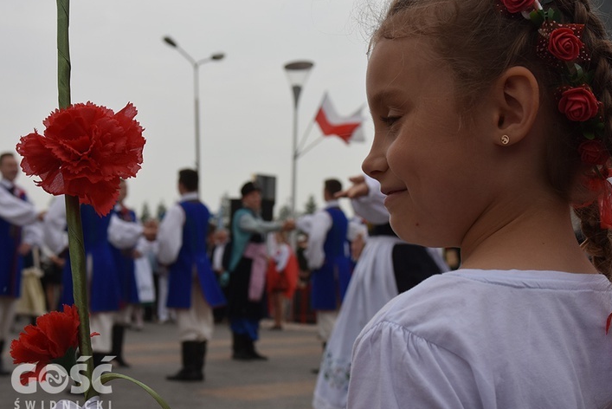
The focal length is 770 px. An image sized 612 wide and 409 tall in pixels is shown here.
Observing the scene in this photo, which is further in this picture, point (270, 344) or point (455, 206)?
point (270, 344)

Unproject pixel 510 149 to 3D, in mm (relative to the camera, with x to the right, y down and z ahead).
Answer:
(252, -68, 951)

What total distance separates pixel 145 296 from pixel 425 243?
13.0m

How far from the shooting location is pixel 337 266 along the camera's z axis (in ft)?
30.6

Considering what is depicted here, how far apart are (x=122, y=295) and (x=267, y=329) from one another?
689 centimetres

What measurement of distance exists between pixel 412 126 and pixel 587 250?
0.44m

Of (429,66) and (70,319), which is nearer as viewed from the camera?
(70,319)

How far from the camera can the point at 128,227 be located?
784cm

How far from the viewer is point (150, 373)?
24.2 ft

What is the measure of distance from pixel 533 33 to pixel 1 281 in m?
6.72

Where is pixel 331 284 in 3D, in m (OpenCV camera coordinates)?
(0.30, 0.96, 9.30)

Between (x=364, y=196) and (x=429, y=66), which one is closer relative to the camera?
(x=429, y=66)

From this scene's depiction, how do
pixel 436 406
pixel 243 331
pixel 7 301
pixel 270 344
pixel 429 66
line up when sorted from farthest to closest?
pixel 270 344
pixel 243 331
pixel 7 301
pixel 429 66
pixel 436 406

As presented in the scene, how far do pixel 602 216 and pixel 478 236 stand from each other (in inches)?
10.8

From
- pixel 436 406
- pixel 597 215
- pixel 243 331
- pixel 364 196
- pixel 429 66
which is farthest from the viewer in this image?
pixel 243 331

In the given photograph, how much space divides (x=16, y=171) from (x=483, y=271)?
685cm

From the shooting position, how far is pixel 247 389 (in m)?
6.57

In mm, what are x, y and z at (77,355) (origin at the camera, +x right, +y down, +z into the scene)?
(-247, 164, 838)

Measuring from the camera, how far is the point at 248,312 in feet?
29.9

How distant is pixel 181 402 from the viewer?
576 cm

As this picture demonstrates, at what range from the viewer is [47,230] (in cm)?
660

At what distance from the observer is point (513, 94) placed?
37.3 inches

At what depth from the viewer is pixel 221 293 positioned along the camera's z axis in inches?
295
